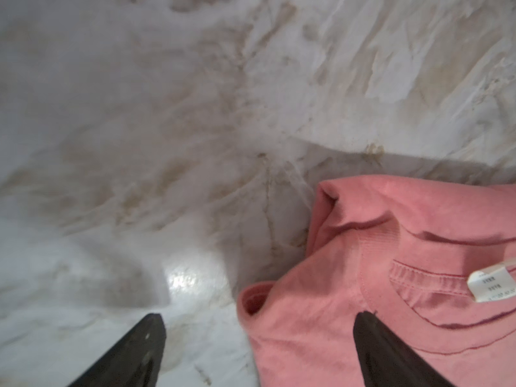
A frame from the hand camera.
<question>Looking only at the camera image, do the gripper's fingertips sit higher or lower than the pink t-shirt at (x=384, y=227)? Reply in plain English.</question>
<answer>The gripper's fingertips are lower in the camera image.</answer>
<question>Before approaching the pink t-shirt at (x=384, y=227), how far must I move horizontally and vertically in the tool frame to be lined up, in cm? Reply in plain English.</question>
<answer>Move 5.8 cm right and 3.0 cm up.</answer>
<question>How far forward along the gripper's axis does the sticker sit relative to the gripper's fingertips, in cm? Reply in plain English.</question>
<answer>Around 3.0 cm forward.</answer>
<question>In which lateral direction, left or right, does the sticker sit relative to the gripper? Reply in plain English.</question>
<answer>I'd say right.</answer>
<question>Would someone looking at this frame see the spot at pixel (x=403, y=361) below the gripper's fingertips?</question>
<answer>Yes.</answer>
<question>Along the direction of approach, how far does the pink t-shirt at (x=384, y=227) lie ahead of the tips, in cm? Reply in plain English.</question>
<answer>The pink t-shirt is 2.4 cm ahead.</answer>
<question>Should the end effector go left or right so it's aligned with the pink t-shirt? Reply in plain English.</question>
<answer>I'd say right.</answer>
